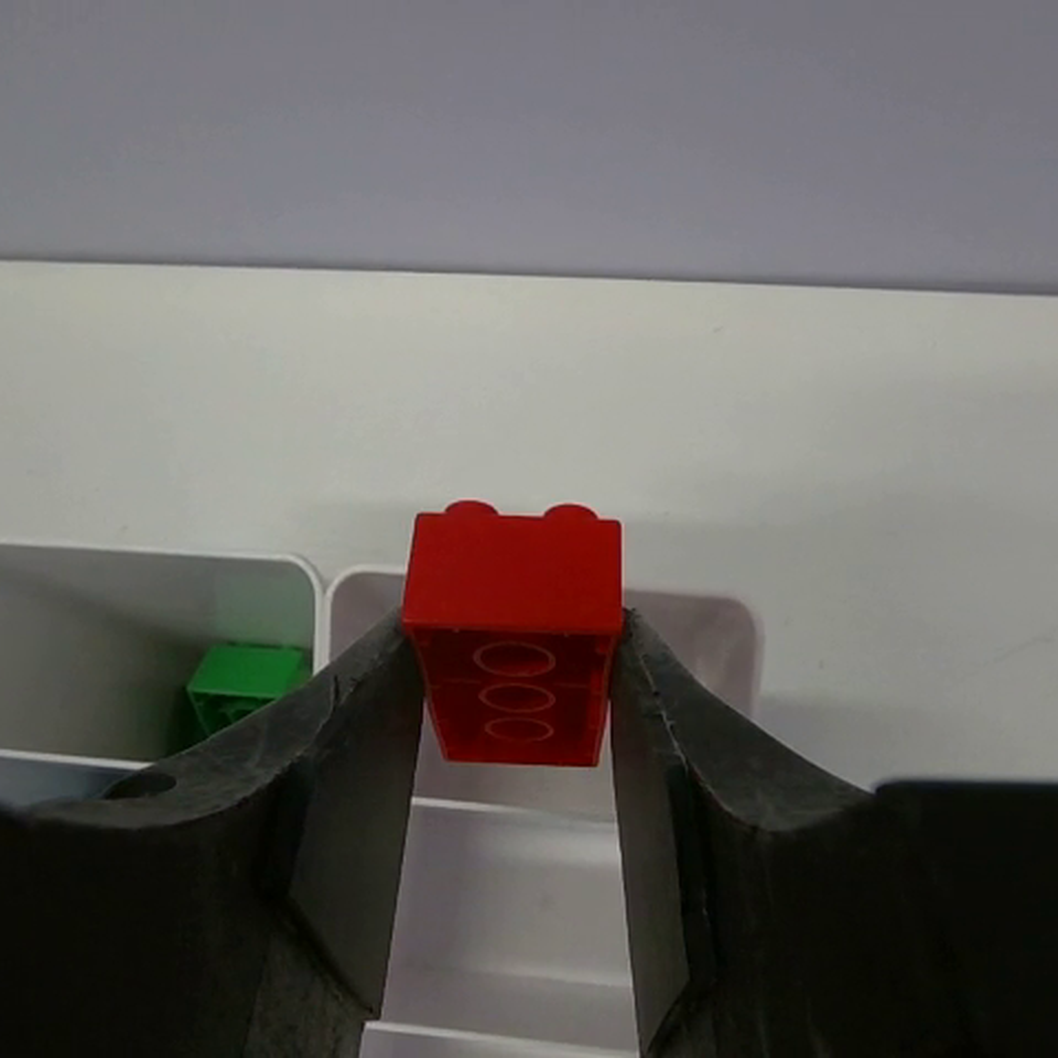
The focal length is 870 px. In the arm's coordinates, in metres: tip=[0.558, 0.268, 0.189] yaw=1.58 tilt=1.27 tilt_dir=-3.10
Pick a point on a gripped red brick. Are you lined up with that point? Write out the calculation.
Gripped red brick: pixel (512, 635)
Going straight down, the gripper lands at: (515, 632)
Offset right in the picture ≈ 0.003 m
Offset up in the picture ≈ -0.006 m
Picture right, in the arm's axes = (cos(yaw), sin(yaw)) = (cos(1.58), sin(1.58)) = (-0.009, 1.000)
Picture up, in the arm's axes = (-sin(yaw), cos(yaw)) = (-1.000, -0.009)
Move = offset right × picture right + offset up × picture up = 0.003 × (-0.009, 1.000) + (-0.006) × (-1.000, -0.009) = (0.006, 0.003) m
Target = tip + move = (0.558, 0.268) + (0.006, 0.003) = (0.564, 0.271) m
Length of the move = √(0.006² + 0.003²) = 0.007 m
Lined up (within 0.02 m)? 0.007 < 0.02, so yes
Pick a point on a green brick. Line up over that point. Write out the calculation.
Green brick: pixel (243, 691)
Going straight down, the gripper lands at: (515, 632)
Offset right in the picture ≈ -0.100 m
Offset up in the picture ≈ 0.013 m, ignoring height (the point only appears below the landing spot because of the viewpoint)
Picture right, in the arm's axes = (cos(yaw), sin(yaw)) = (cos(1.58), sin(1.58)) = (-0.009, 1.000)
Picture up, in the arm's axes = (-sin(yaw), cos(yaw)) = (-1.000, -0.009)
Move = offset right × picture right + offset up × picture up = -0.100 × (-0.009, 1.000) + 0.013 × (-1.000, -0.009) = (-0.012, -0.100) m
Target = tip + move = (0.558, 0.268) + (-0.012, -0.100) = (0.546, 0.168) m
Length of the move = √((-0.012)² + (-0.100)²) = 0.101 m
Lined up to begin with (within 0.02 m)? 0.101 ≥ 0.02, so no
